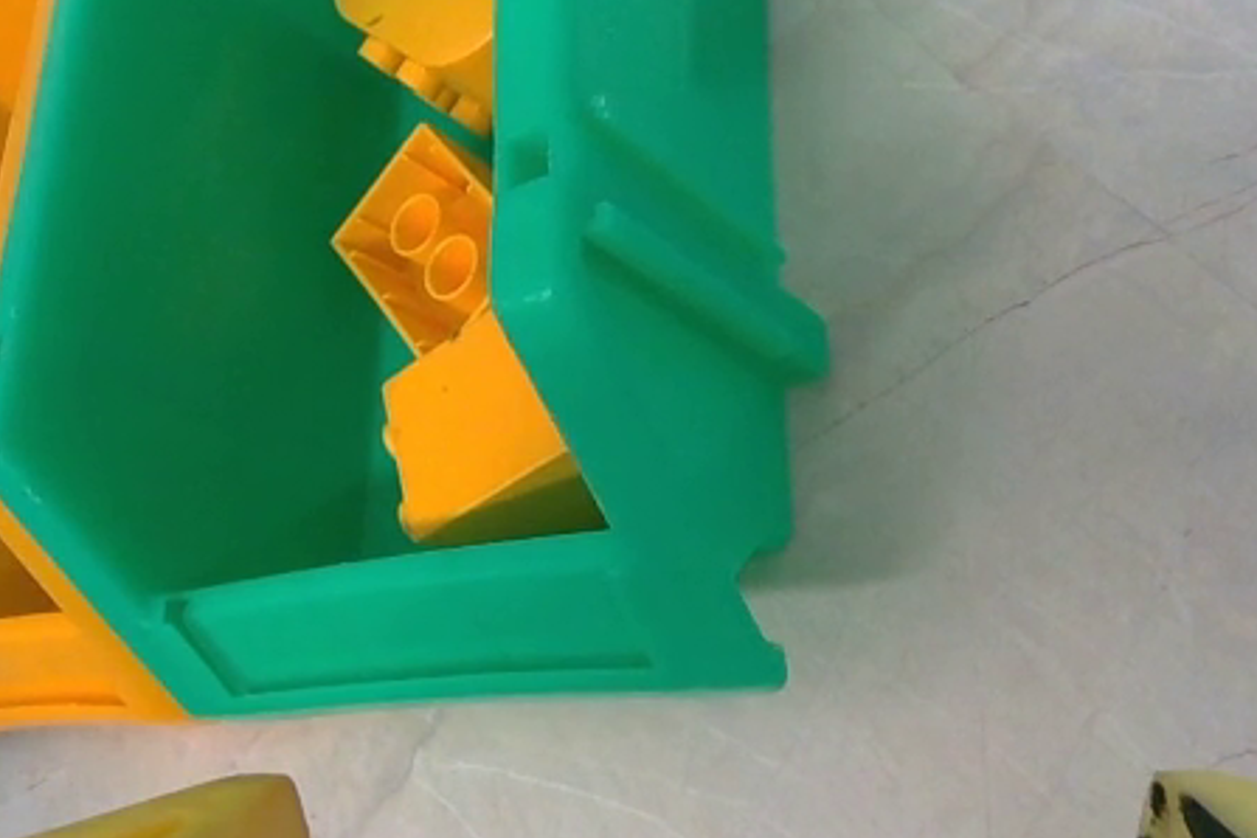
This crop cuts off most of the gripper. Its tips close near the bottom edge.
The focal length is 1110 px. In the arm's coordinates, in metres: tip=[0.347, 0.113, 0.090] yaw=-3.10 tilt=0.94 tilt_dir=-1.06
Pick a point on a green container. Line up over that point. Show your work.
Green container: pixel (175, 423)
Going straight down, the gripper lands at: (1008, 820)
Error right in the image: about -0.129 m
Error up in the image: about 0.068 m
Image right, in the arm's axes = (cos(yaw), sin(yaw)) = (cos(-3.10), sin(-3.10)) = (-0.999, -0.042)
Image up, in the arm's axes = (-sin(yaw), cos(yaw)) = (0.042, -0.999)
Move = error right * image right + error up * image up = -0.129 * (-0.999, -0.042) + 0.068 * (0.042, -0.999) = (0.132, -0.063) m
Goal = tip + move = (0.347, 0.113) + (0.132, -0.063) = (0.479, 0.050) m
Length of the move = sqrt(0.132^2 + (-0.063)^2) = 0.146 m
Lined up before the move (within 0.02 m)? 0.146 >= 0.02, so no
